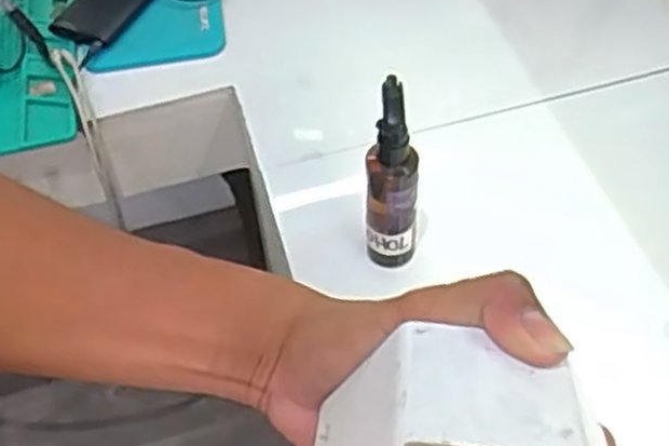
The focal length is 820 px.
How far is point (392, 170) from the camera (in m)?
0.583
